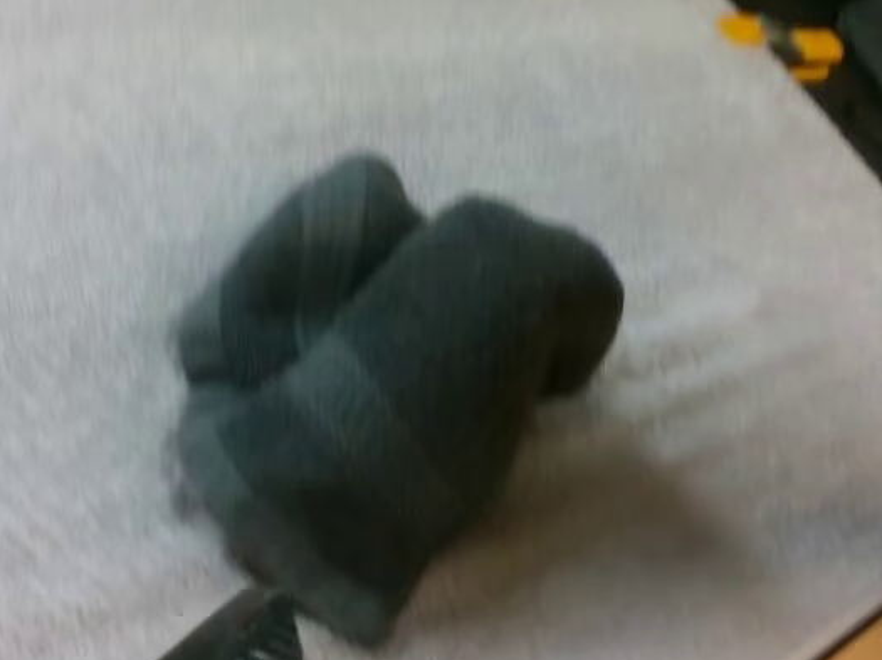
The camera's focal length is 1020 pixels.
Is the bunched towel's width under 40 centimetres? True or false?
True
